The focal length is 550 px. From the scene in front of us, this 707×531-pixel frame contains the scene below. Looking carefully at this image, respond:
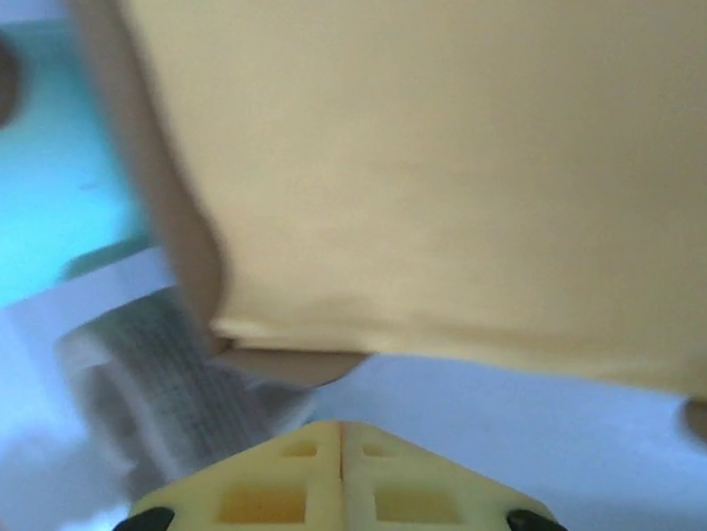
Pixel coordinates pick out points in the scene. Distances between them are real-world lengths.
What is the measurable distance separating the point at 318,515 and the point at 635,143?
0.071m

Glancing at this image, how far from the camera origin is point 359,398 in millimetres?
235

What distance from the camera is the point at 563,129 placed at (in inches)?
3.63

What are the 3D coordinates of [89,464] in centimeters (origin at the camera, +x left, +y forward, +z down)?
(35.0, 71.1, 26.4)

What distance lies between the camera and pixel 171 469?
0.635ft

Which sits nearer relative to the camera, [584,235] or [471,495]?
[471,495]

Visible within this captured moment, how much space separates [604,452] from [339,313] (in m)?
0.086

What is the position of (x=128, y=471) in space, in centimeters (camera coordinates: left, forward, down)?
(11.1, 26.5, 10.2)

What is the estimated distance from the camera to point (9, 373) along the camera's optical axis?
2.173ft

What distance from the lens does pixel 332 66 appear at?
123mm

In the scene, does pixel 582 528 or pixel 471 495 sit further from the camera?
pixel 582 528

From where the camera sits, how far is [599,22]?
82mm

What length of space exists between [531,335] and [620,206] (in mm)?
34

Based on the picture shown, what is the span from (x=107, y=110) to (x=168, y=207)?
3.7cm

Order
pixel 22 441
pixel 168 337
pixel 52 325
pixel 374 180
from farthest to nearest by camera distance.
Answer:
pixel 22 441, pixel 52 325, pixel 168 337, pixel 374 180

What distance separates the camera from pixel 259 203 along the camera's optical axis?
16.5cm

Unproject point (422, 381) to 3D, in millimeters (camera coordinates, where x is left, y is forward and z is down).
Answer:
(-25, 203, 43)

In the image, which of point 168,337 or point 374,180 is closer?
point 374,180

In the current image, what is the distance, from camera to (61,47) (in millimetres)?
191

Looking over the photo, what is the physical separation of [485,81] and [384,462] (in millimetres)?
67

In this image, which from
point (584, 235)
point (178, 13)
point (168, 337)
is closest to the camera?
point (584, 235)

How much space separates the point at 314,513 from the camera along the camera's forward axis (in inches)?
2.49

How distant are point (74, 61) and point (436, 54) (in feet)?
0.492
